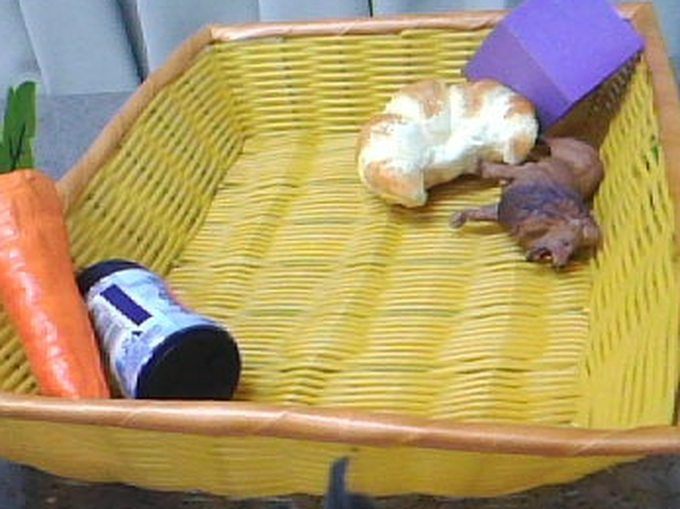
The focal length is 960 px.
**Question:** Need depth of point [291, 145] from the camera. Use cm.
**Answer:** approximately 62 centimeters

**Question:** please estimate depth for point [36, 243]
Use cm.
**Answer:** approximately 38 centimeters

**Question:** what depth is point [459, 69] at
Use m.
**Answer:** approximately 0.61 meters

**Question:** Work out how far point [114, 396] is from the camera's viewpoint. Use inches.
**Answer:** approximately 15 inches

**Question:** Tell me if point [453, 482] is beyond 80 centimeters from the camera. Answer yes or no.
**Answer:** no

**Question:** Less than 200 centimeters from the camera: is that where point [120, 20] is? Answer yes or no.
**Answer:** yes

